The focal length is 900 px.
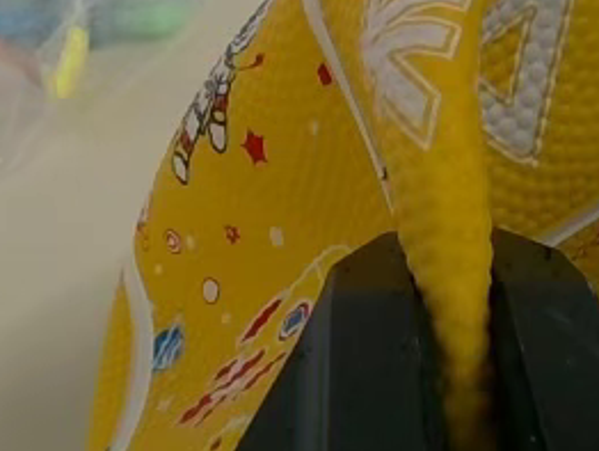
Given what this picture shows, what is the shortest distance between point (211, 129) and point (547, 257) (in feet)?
0.24

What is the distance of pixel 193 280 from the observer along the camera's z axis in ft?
0.49

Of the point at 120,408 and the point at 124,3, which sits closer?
the point at 120,408

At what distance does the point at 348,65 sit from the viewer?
10.5cm

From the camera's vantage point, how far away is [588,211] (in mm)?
116

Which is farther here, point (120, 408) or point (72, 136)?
point (72, 136)

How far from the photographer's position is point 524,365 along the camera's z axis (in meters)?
0.07

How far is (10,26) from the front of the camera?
15.71 inches

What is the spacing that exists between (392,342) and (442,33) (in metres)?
0.03

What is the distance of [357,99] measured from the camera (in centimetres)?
10.4

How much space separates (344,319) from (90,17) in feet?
1.23

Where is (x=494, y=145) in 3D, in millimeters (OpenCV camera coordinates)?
(23, -9, 104)

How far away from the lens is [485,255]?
0.08 meters

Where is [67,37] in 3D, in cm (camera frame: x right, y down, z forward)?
(-10.1, -8.2, 39.5)

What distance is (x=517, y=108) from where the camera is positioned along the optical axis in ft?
0.34

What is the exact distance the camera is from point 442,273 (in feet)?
0.25

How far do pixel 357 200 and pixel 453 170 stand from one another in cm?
4.0

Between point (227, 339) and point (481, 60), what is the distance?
6.2 cm

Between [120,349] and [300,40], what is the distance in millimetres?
73

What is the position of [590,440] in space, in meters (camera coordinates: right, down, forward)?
(0.020, 0.015, 0.062)
